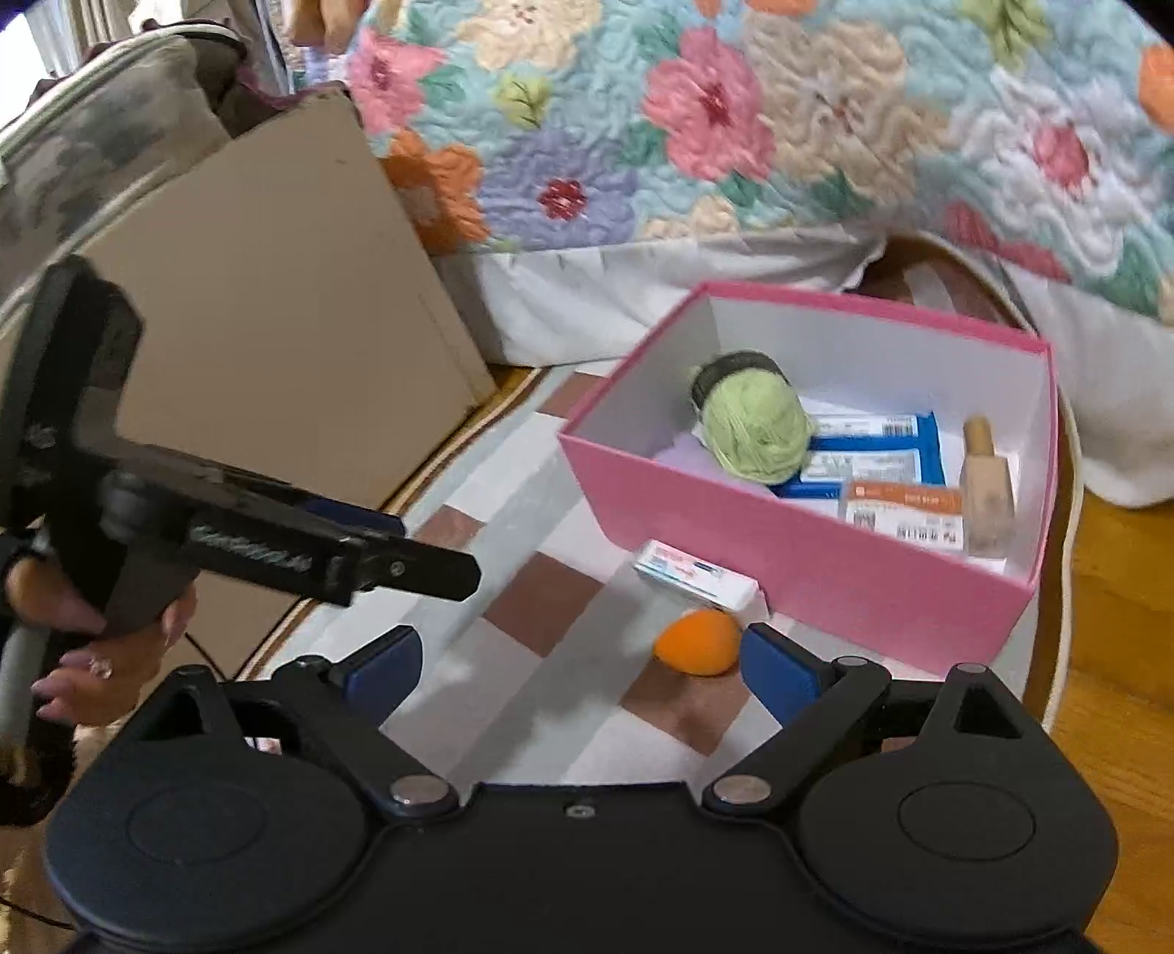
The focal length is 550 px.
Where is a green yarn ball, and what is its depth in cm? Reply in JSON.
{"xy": [758, 420], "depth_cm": 34.3}
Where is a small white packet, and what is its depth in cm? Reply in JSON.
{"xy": [693, 572], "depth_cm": 31.8}
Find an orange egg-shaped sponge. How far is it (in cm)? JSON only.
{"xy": [697, 641], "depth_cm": 29.7}
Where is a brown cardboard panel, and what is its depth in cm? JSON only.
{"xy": [294, 344], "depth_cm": 42.2}
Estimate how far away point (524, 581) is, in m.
0.41
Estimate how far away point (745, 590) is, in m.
0.30
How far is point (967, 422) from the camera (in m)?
0.33
